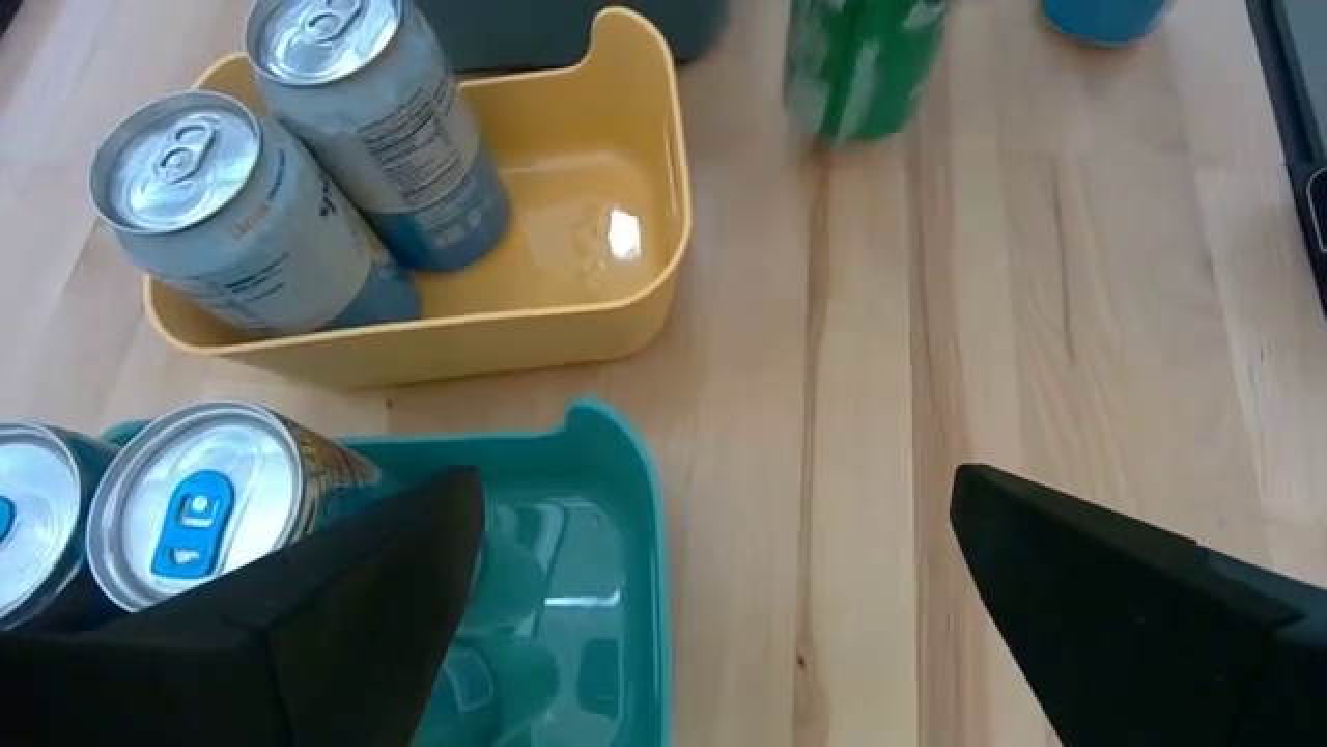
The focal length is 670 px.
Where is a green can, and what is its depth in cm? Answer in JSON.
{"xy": [863, 42], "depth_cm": 25.5}
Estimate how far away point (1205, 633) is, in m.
0.063
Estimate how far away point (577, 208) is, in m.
0.338
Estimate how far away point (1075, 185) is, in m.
0.334
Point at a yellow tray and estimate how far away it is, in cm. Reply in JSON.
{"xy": [577, 125], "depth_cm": 33.4}
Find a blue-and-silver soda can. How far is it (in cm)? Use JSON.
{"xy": [357, 81], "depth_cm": 22.1}
